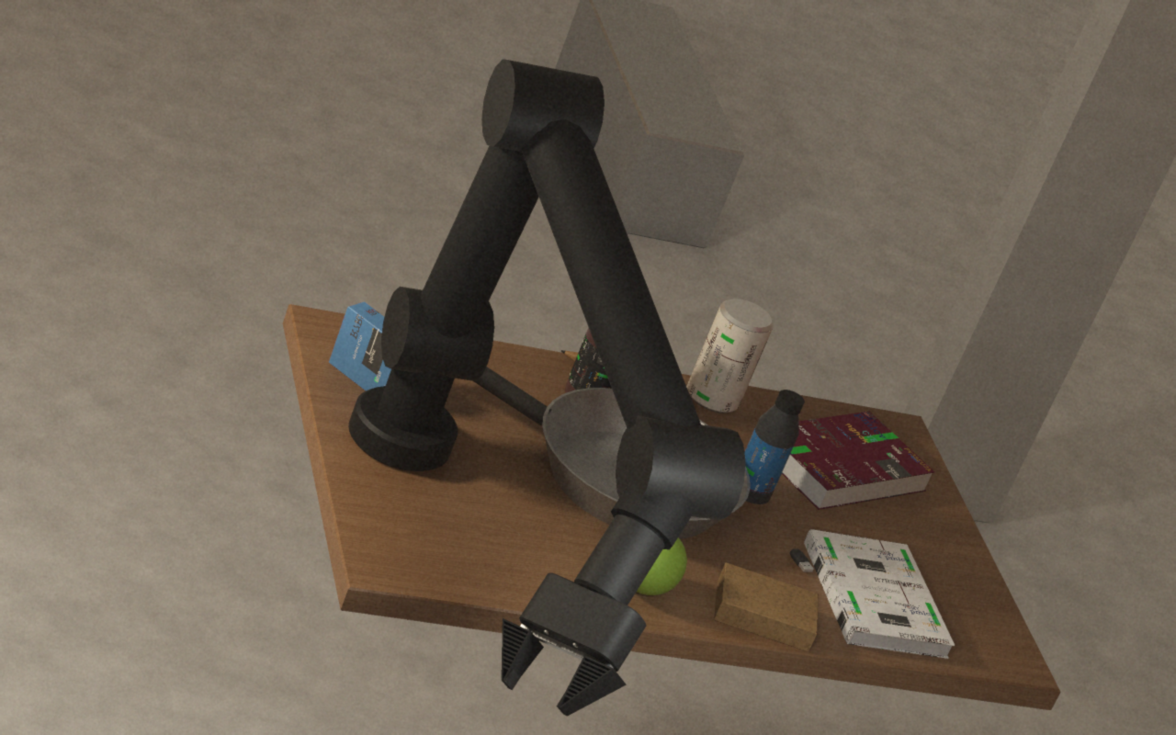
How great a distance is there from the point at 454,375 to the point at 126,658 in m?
0.90

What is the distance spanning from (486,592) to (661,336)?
356 millimetres

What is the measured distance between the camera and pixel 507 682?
8.549 feet

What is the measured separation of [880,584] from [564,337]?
170.8cm

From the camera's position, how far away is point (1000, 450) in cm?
460.2

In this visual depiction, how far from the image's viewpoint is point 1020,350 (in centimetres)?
449.4

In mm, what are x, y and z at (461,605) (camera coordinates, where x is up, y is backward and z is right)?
(-237, -2839, -126)

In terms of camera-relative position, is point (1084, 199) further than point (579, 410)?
Yes

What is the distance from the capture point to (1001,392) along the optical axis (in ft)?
14.88

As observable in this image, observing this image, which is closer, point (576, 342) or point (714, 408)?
point (714, 408)

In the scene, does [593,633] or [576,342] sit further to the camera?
[576,342]

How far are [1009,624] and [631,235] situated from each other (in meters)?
2.08

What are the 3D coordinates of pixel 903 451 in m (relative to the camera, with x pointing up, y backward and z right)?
(-0.098, -3.336, 0.369)

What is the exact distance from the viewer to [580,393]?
3.17 m

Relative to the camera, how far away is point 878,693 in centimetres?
416.7

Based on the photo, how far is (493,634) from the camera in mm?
3973

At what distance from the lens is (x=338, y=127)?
16.752 ft
